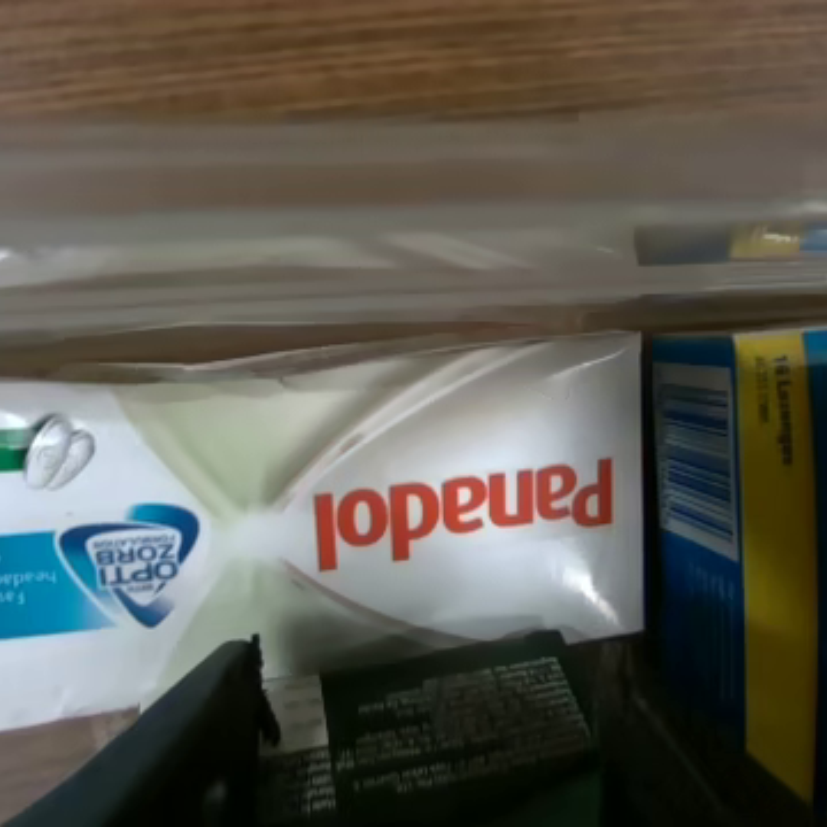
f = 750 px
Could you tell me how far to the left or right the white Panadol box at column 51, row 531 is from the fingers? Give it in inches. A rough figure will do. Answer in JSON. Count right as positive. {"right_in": -2}
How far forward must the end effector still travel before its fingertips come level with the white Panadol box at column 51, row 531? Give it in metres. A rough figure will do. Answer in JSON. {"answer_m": 0.01}
